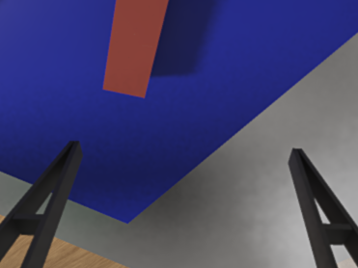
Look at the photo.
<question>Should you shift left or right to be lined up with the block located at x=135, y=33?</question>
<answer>left</answer>
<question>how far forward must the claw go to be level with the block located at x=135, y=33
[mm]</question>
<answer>76 millimeters</answer>
